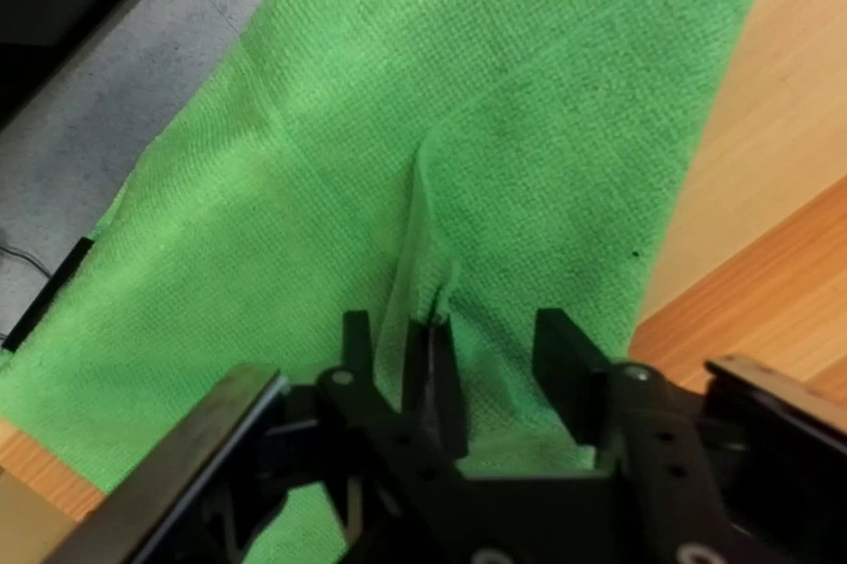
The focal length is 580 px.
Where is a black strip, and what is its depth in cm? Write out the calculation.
Pixel: (37, 310)
Edge pixels: (7, 349), (89, 239)
Size in pixels = √((89 − 7)² + (349 − 239)²) = 137 px
Real size ≈ 5.4 cm
Distance from the camera = focal length × real size / size in pixels = 580 × 5.4 / 137 = 22.9 cm
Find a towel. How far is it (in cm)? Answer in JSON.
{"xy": [416, 163], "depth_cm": 18.5}
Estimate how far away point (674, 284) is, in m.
0.203
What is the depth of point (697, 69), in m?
0.164
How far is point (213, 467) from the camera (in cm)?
9.4
